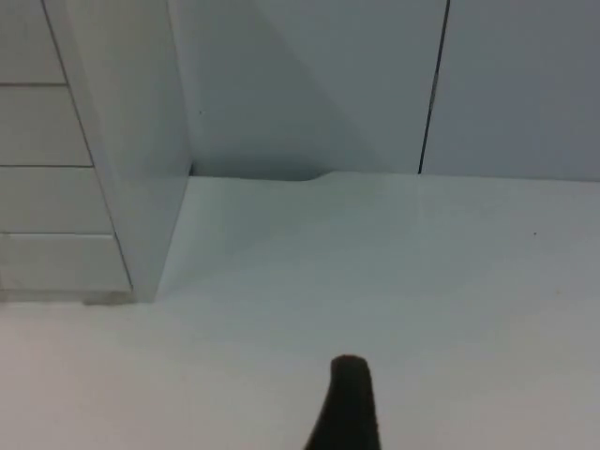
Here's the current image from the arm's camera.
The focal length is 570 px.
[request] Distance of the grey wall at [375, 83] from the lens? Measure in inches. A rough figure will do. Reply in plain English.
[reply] The grey wall at [375, 83] sits 27in from the camera.
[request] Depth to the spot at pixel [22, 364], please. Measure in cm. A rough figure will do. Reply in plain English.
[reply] The camera is separated from the spot at pixel [22, 364] by 55cm.
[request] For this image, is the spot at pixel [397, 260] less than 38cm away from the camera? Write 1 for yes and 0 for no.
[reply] 0
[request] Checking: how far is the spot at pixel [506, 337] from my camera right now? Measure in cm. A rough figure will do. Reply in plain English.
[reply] The spot at pixel [506, 337] is at a depth of 57cm.
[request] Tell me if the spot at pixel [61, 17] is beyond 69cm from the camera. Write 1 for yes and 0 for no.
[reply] 0
